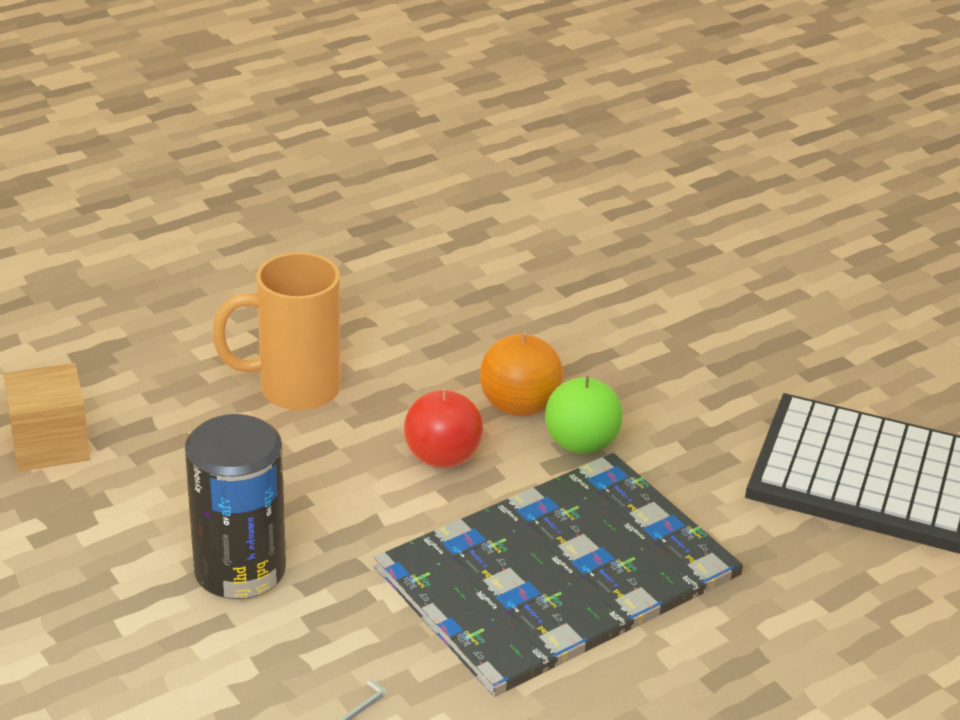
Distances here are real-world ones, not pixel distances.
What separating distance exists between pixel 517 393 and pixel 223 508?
0.30 m

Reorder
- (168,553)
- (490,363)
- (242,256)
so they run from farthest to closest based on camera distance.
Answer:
1. (242,256)
2. (490,363)
3. (168,553)

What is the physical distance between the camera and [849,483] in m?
1.39

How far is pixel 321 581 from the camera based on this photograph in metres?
1.31

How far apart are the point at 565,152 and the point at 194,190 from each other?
37.2 cm

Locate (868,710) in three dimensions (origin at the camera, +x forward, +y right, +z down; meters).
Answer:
(1.226, 0.263, 0.237)

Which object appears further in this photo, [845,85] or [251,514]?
[845,85]

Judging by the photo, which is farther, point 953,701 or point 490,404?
point 490,404

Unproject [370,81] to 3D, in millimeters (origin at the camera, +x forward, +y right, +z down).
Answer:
(1924, -116, -296)

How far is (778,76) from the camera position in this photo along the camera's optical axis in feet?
6.46

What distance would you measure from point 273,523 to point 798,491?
1.338 feet

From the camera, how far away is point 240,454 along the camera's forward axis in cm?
122.6

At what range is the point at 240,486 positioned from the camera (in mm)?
1221

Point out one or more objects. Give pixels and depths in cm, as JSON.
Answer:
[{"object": "cube", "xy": [47, 416], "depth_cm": 136.8}, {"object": "hex key", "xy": [369, 701], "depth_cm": 120.8}]

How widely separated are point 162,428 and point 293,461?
0.370 ft

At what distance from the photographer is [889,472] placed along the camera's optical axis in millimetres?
1404

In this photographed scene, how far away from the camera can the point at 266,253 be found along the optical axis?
5.409 ft

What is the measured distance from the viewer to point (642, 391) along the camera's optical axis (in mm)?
1504
